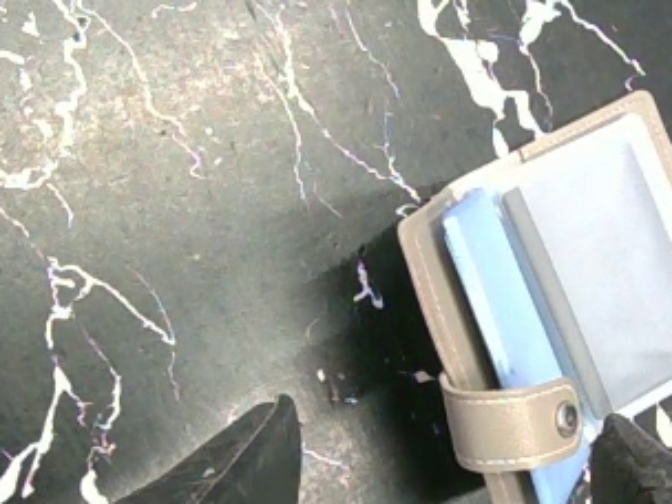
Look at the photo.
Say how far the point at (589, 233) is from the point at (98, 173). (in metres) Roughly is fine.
0.16
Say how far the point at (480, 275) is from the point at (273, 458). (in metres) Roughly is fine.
0.16
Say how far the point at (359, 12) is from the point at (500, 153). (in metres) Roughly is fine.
0.07
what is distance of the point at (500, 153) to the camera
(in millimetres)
326
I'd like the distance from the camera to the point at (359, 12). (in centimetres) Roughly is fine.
31
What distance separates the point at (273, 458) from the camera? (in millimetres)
128
